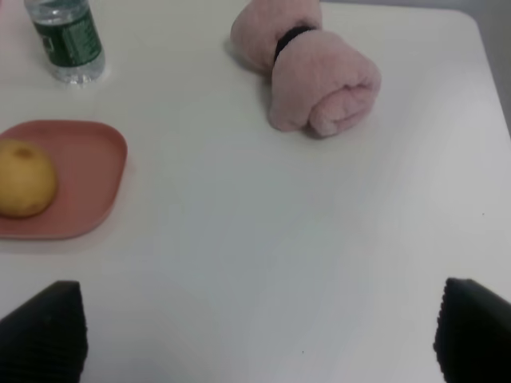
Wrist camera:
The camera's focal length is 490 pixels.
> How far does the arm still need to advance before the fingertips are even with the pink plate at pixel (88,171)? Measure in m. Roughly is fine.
0.35m
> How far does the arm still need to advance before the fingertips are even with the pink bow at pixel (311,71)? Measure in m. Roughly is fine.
0.37m
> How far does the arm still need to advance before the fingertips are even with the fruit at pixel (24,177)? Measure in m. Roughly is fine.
0.29m
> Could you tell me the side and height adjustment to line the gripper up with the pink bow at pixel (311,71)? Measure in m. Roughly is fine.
right by 0.06m, up by 0.00m
